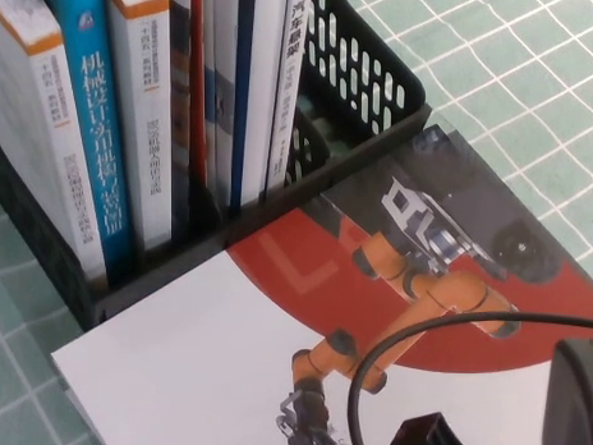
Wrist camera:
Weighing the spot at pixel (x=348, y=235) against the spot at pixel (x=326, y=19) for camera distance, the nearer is the spot at pixel (x=348, y=235).
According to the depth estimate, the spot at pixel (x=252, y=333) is 448 mm from the camera.
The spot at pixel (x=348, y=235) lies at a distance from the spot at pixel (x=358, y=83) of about 134 mm.
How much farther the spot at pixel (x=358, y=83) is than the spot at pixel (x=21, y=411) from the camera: 88 mm.
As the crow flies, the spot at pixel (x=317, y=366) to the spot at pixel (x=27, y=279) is 206 mm.
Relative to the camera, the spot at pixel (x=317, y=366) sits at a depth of 443 mm.
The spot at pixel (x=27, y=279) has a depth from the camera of 516 mm.
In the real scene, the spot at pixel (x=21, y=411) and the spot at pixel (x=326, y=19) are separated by 333 mm, point to point.
